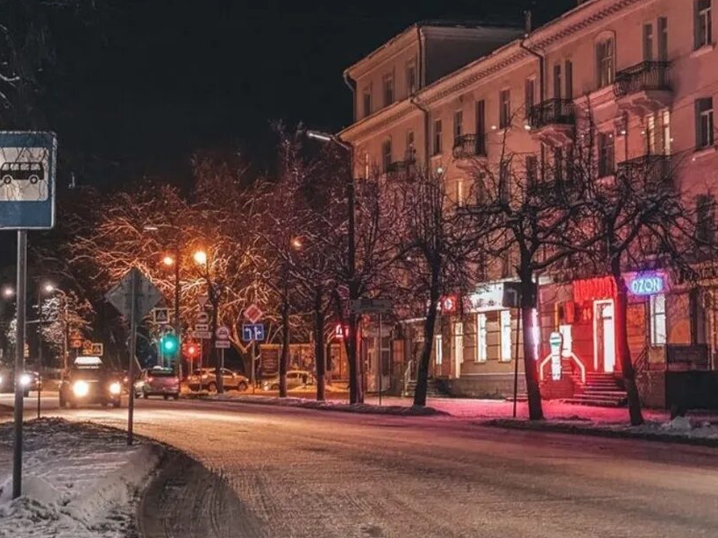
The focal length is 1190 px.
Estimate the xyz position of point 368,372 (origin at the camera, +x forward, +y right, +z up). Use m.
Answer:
(61.84, 0.49, -5.41)

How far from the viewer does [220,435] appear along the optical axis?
25312 mm

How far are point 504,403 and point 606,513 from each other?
30.6 metres

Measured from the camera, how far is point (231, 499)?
1430 cm

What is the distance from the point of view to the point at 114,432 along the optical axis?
24.9m

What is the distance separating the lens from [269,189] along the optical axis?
193 feet

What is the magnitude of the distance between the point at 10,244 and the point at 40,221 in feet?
95.6

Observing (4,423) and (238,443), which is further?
(4,423)

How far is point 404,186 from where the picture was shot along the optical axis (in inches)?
1676

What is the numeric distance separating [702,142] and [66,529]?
97.0ft

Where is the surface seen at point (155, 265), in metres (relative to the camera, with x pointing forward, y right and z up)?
(59.74, -10.31, 0.16)

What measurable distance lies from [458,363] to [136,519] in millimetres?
40518

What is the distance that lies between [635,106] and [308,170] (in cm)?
1786

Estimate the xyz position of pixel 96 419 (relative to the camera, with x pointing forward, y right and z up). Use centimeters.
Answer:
(3300, -736, -422)

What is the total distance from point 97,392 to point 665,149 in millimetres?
22095

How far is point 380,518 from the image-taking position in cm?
1246

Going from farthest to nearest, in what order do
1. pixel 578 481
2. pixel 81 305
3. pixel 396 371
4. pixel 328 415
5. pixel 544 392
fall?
1. pixel 81 305
2. pixel 396 371
3. pixel 544 392
4. pixel 328 415
5. pixel 578 481

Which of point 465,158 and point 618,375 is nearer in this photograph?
point 618,375

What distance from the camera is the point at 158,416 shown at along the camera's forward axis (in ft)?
112

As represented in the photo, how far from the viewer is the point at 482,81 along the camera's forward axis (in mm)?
49982

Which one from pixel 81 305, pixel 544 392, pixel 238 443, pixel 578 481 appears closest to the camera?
pixel 578 481

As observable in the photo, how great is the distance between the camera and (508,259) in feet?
119

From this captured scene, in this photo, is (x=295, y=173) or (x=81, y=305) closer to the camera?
(x=295, y=173)
